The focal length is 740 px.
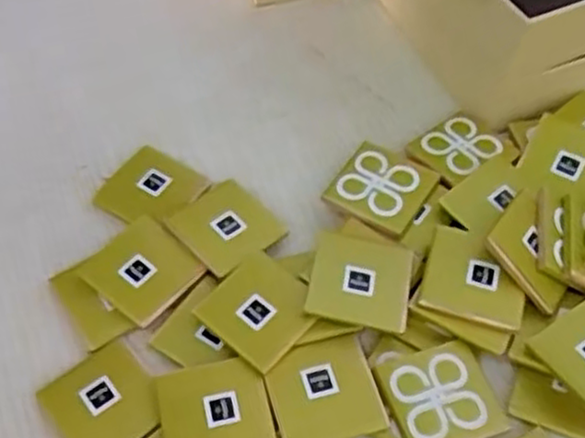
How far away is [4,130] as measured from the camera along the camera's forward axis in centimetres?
33.2

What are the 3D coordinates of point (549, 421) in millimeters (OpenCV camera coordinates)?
(89, 70, 257)

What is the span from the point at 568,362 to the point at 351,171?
0.361ft

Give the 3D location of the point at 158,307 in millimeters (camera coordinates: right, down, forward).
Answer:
(-50, 33, 274)

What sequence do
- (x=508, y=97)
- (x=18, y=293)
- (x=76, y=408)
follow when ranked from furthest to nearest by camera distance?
(x=508, y=97) > (x=18, y=293) > (x=76, y=408)

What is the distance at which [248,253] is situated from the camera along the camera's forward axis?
0.284m

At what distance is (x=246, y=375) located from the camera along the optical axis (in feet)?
0.845

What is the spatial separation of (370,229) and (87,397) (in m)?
0.122

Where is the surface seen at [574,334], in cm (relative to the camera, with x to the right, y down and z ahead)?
(9.7, 4.0, 25.7)

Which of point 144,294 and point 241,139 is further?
point 241,139

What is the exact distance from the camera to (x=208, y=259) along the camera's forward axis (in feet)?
0.931

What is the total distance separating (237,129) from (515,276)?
141 mm

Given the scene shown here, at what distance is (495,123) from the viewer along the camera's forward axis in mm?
328

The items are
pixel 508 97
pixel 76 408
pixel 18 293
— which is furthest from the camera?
pixel 508 97

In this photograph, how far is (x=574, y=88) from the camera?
0.326 m

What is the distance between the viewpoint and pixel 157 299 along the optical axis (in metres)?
0.275

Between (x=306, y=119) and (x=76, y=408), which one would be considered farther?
(x=306, y=119)

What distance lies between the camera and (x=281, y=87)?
34.5 cm

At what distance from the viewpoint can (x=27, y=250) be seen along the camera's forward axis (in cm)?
29.3

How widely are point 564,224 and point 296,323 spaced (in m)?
0.107

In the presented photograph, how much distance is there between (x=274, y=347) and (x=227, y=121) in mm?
120

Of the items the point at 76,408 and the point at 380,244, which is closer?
the point at 76,408

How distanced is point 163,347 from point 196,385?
0.022m
